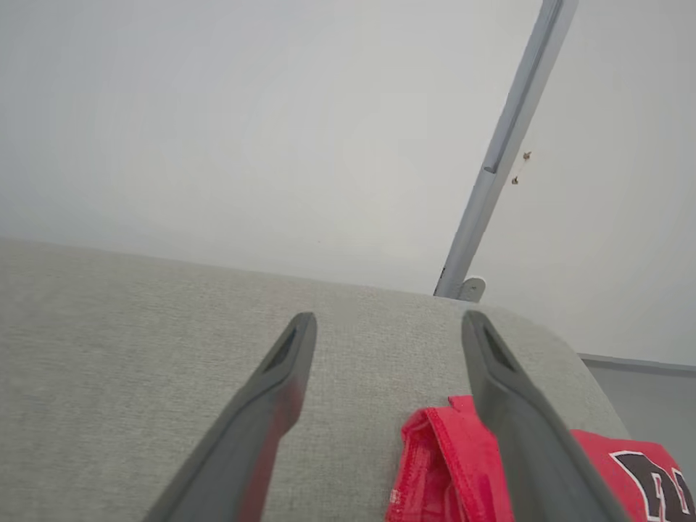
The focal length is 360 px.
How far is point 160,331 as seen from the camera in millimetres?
301

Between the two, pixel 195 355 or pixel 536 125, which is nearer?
pixel 195 355

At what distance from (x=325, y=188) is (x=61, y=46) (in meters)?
0.309

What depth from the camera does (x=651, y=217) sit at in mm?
556

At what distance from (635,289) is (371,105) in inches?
24.84

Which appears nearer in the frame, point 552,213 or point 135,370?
point 135,370

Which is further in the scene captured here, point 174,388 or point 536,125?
point 536,125

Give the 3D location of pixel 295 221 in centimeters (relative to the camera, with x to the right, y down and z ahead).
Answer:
(-7.2, -5.5, 51.2)

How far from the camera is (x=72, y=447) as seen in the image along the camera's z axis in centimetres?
21.7

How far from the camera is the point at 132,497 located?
200 millimetres

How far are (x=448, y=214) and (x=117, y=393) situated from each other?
0.436m

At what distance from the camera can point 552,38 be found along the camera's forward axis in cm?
39.2

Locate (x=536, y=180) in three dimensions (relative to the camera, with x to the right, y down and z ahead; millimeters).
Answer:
(279, -119, 505)

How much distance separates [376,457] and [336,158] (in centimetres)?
34.7

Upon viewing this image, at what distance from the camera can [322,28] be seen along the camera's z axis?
0.375 metres

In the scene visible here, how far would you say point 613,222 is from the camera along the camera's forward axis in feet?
1.828

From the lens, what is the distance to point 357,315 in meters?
0.360
